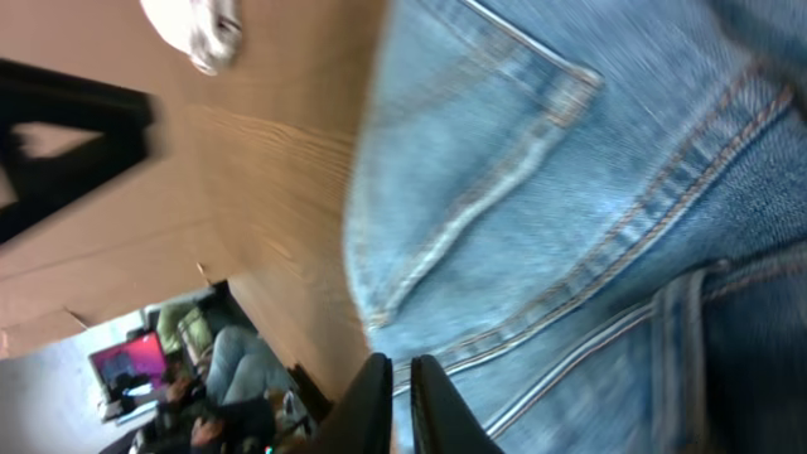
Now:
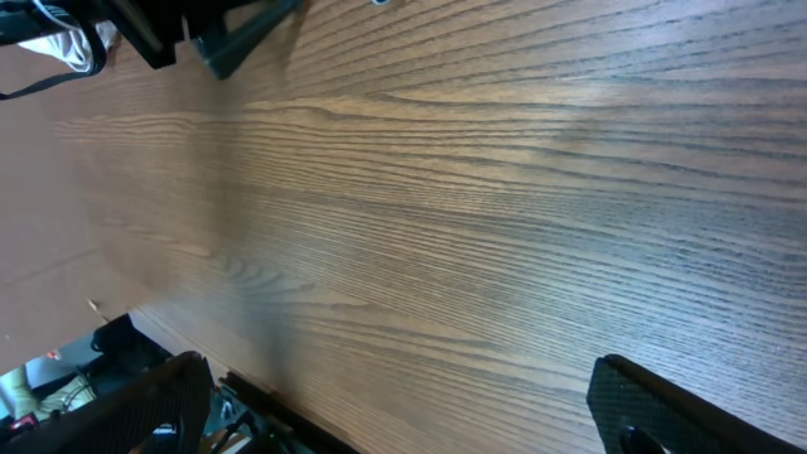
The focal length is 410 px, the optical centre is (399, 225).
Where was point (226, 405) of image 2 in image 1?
[290, 395]
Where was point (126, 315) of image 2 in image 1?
[225, 282]
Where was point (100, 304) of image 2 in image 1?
[206, 267]
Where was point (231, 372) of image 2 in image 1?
[297, 364]
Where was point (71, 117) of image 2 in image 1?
[201, 104]
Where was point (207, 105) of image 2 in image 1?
[303, 124]
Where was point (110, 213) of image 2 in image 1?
[221, 193]
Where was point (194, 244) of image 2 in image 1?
[280, 243]
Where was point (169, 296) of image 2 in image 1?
[257, 280]
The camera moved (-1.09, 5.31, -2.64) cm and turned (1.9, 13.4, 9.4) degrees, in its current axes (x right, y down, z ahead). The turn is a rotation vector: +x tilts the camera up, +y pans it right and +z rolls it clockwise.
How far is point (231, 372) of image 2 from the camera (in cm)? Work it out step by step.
In image 1: (297, 364)
Lens distortion: small
Corrected for the turn = (297, 364) rotated by (-1.9, -13.4, -9.4) degrees = (214, 417)
Shift in y = 417 - 372 = 45 px
Pixels from centre = 417 - 225 = 192 px
Depth = (focal length * move down - pixels from centre * move ahead) / shift = (410 * 5.31 - 192 * (-2.64)) / 45 = (2177.1 - (-506.88)) / 45 = 2683.98 / 45 = 59.6 cm
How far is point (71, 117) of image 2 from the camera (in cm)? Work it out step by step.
In image 1: (201, 104)
Lens distortion: small
Corrected for the turn = (201, 104) rotated by (-1.9, -13.4, -9.4) degrees = (48, 148)
Shift in y = 148 - 117 = 31 px
Pixels from centre = 148 - 225 = -77 px
Depth = (focal length * move down - pixels from centre * move ahead) / shift = (410 * 5.31 - (-77) * (-2.64)) / 31 = (2177.1 - 203.28) / 31 = 1973.82 / 31 = 63.7 cm
